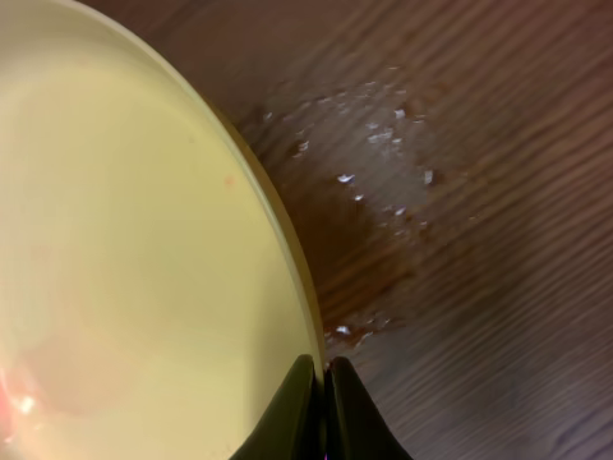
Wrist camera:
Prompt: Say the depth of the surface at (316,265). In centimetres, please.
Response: around 27.7 centimetres

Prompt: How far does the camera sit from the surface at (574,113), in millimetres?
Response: around 239 millimetres

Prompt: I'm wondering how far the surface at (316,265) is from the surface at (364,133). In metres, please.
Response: around 0.092 metres

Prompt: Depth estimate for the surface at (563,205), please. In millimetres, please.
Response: around 242 millimetres

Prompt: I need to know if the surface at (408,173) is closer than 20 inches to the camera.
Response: yes

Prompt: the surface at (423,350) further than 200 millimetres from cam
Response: yes

